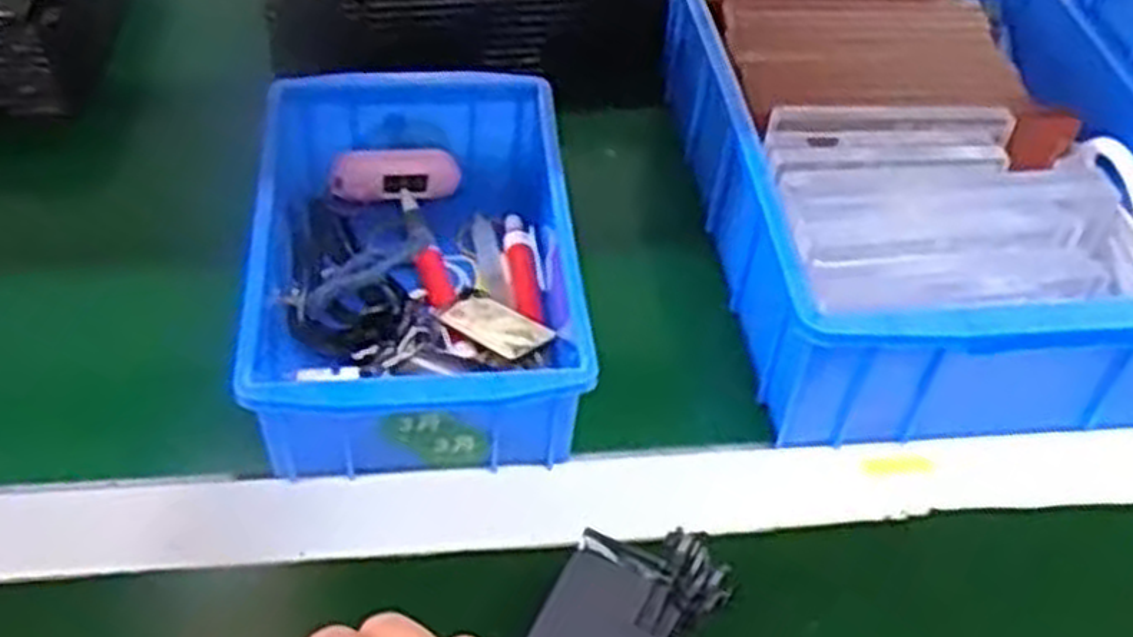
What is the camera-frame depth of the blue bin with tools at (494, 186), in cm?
50.7
